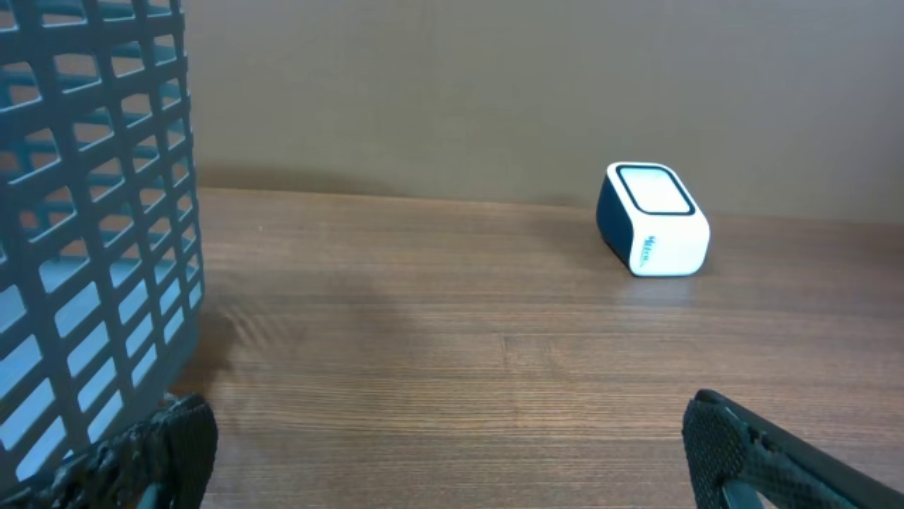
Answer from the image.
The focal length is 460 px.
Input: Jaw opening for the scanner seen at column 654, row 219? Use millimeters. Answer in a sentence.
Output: Side to side, the width of the scanner seen at column 654, row 219 is about 120 millimeters.
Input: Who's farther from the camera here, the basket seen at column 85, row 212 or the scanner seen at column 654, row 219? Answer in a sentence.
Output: For the basket seen at column 85, row 212 versus the scanner seen at column 654, row 219, the deeper object is the scanner.
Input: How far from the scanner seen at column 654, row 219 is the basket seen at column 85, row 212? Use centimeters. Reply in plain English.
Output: Straight-line distance, the basket seen at column 85, row 212 to the scanner seen at column 654, row 219: 46.0 centimeters.
